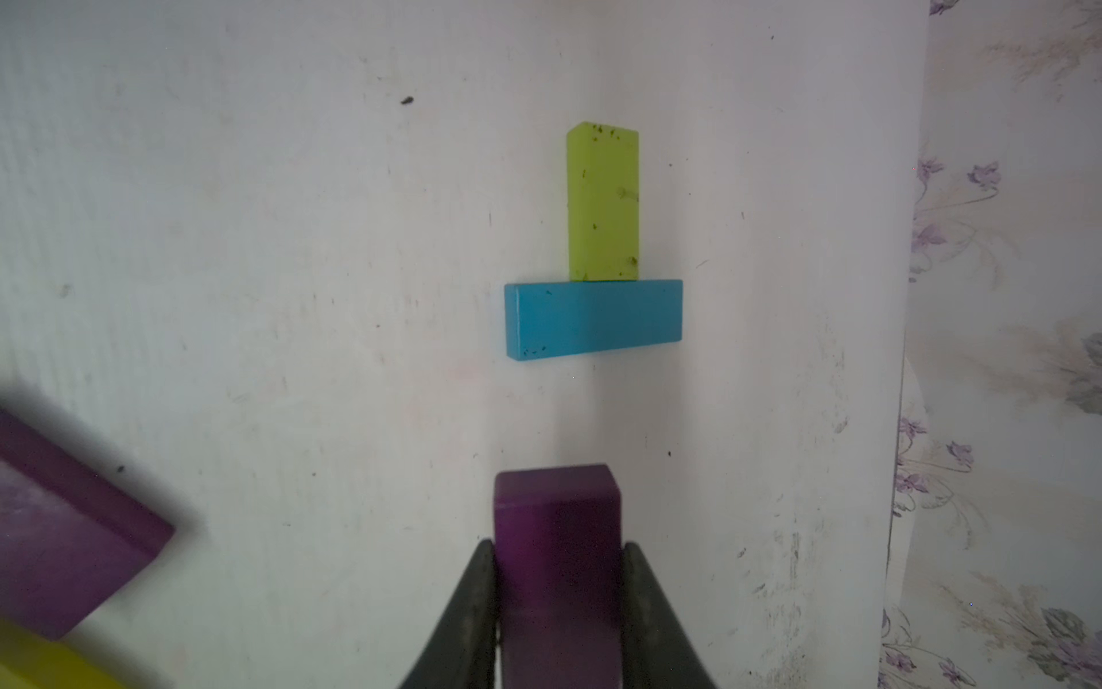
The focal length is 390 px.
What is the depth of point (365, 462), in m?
0.149
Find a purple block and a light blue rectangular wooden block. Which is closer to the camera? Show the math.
Purple block: pixel (557, 508), depth ~ 8.4 cm
Light blue rectangular wooden block: pixel (564, 319), depth ~ 16.8 cm
Depths: 8.4 < 16.8
Closer: purple block
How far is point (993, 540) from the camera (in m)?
0.361
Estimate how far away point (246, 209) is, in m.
0.125
